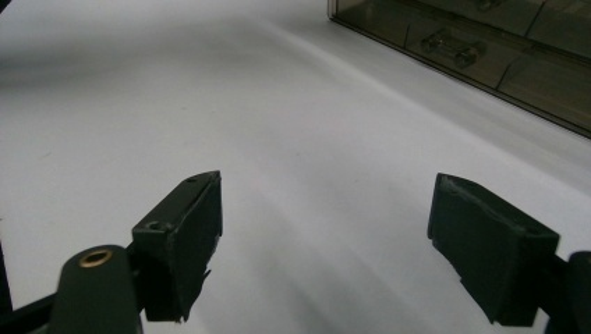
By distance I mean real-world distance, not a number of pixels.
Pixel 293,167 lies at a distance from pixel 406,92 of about 9.5 cm.
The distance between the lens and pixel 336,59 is 23.2 cm.
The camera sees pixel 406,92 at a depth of 20.1 cm.
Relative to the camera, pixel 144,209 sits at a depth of 16.0 cm.
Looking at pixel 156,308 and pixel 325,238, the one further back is pixel 325,238.
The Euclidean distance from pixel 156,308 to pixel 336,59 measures 21.0 cm.
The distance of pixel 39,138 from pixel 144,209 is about 11.2 cm.
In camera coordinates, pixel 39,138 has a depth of 20.5 cm.
